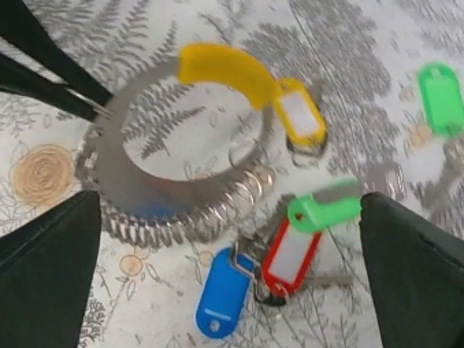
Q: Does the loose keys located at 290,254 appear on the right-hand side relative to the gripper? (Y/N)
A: Y
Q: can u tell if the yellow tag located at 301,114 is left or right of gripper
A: right
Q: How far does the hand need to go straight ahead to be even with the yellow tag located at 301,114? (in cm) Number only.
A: 13.2
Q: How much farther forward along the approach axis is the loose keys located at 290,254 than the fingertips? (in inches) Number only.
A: 2.2
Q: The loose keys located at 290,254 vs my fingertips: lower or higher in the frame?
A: lower
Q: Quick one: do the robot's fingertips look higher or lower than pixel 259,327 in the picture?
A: higher
